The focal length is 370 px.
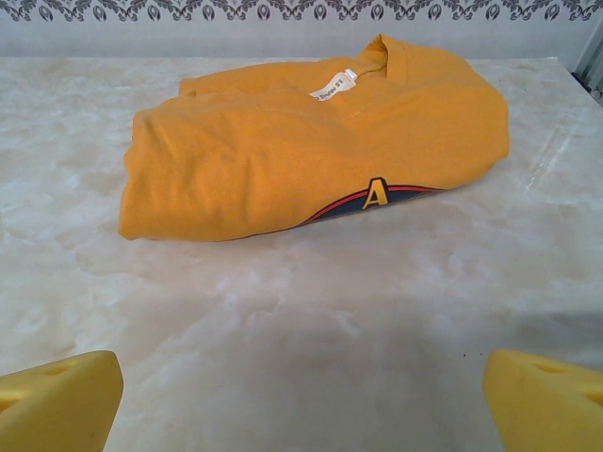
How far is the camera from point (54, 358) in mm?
183

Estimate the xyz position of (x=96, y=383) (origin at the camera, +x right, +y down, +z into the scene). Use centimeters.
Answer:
(-4.7, 3.5, 8.3)

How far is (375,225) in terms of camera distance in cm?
24.0

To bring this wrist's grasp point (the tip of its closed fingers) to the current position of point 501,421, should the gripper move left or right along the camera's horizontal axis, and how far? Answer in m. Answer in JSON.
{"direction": "right", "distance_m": 0.047}

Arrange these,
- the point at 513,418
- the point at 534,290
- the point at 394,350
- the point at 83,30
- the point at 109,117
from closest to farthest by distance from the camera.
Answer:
1. the point at 513,418
2. the point at 394,350
3. the point at 534,290
4. the point at 109,117
5. the point at 83,30

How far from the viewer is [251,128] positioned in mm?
222

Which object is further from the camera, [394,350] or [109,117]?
[109,117]

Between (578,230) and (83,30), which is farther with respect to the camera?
(83,30)

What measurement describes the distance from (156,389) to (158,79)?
319 millimetres

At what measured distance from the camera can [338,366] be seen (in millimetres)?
178

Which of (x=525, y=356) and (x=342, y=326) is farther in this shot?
(x=342, y=326)

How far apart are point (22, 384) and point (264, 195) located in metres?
0.153

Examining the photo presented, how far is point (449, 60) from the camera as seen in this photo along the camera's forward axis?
0.277m

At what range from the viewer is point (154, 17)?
0.396 m

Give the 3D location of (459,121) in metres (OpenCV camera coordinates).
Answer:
(0.100, -0.069, 0.234)

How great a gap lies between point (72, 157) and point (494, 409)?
1.062 ft

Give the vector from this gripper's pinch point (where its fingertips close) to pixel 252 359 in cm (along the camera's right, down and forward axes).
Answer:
(-2.5, 2.8, 8.8)

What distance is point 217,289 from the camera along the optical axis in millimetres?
209

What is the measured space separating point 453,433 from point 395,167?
5.63 inches

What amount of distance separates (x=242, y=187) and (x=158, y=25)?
0.303 metres

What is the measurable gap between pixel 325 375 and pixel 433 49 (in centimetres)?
25.7

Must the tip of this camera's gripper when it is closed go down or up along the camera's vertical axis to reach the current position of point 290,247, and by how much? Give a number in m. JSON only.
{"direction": "up", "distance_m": 0.025}

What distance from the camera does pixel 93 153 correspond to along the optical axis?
296 mm

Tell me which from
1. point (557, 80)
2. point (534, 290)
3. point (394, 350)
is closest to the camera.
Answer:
point (394, 350)

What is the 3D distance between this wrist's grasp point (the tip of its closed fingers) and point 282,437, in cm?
8.5

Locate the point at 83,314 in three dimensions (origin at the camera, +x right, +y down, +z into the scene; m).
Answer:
(-0.119, 0.046, 0.199)

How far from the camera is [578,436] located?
0.211ft
